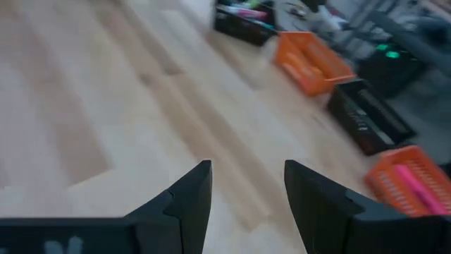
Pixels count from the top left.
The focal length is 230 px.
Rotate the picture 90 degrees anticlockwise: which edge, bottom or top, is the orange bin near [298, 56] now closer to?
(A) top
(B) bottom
A
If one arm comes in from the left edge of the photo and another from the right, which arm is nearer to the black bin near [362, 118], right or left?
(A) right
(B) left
A
